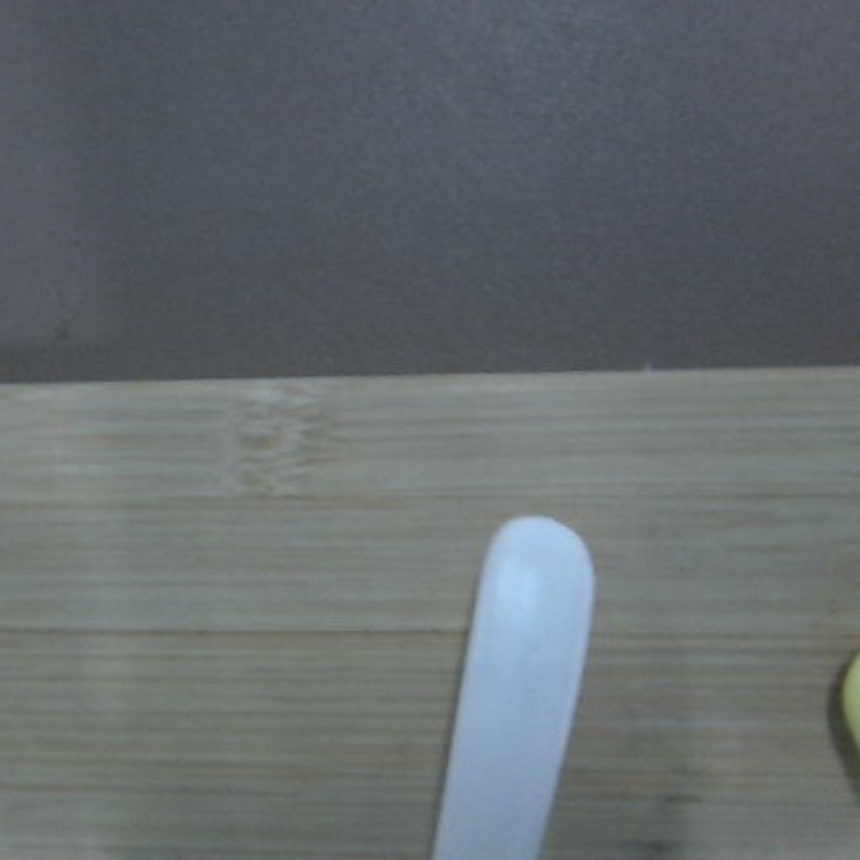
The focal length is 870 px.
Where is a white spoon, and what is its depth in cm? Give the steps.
Location: (527, 644)
Edge pixels: (459, 705), (571, 724)
Size in pixels = sqrt((571 - 459)**2 + (724 - 705)**2) = 114 px
Real size ~ 1.8 cm
Depth = focal length * real size / size in pixels = 870 * 1.8 / 114 = 13.7 cm
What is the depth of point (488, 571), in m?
0.130
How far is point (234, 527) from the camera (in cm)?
14.0
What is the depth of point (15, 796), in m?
0.145
